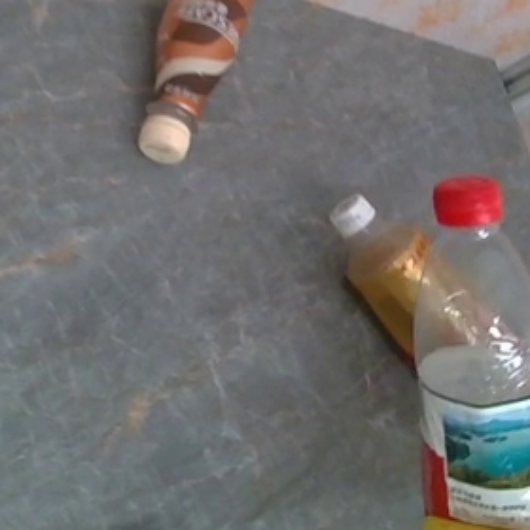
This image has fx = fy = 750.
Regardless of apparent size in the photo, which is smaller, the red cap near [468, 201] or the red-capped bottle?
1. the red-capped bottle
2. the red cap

2.

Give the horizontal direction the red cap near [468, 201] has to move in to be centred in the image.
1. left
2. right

1.

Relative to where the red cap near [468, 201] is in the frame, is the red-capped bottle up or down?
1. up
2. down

2.

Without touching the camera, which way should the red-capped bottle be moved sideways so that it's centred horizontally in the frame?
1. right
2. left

2.

